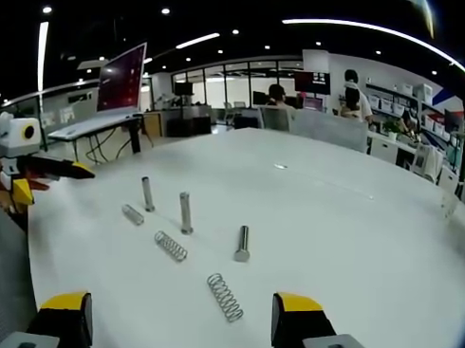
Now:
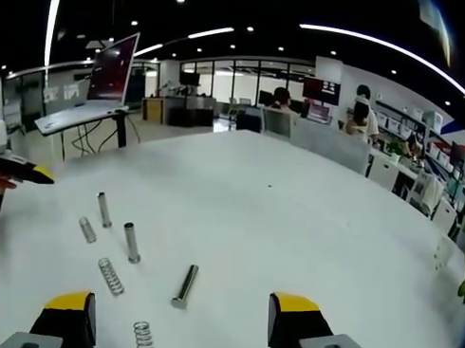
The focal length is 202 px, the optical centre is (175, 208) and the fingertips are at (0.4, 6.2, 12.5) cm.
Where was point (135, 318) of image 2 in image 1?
[206, 274]
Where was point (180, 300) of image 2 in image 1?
[244, 251]
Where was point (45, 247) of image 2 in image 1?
[90, 235]
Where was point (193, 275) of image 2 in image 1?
[246, 233]
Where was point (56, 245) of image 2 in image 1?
[100, 232]
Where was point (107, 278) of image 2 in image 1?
[168, 248]
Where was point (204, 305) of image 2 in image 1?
[263, 255]
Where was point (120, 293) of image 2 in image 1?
[183, 258]
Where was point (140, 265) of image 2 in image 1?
[194, 235]
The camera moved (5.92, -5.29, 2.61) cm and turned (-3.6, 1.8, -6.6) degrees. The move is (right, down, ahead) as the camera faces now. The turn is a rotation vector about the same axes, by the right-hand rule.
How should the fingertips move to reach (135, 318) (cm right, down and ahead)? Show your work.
Match in image 1: (206, 274)
Lens distortion: too large to triangulate
Estimated depth: about 18.6 cm
Right of the camera: about -4.2 cm
Down from the camera: about 11.6 cm
From the fingertips = (right, down, depth) - fingertips = (-4.2, 11.6, 18.6) - (0.4, 6.2, 12.5) = (-4.6, 5.4, 6.1) cm
Would the fingertips close on that exact spot? no
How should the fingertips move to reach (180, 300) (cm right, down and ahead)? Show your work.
Match in image 1: (244, 251)
Lens distortion: too large to triangulate
Estimated depth: about 19.5 cm
Right of the camera: about 0.5 cm
Down from the camera: about 9.6 cm
From the fingertips = (right, down, depth) - fingertips = (0.5, 9.6, 19.5) - (0.4, 6.2, 12.5) = (0.1, 3.4, 7.0) cm
Would the fingertips close on that exact spot? no
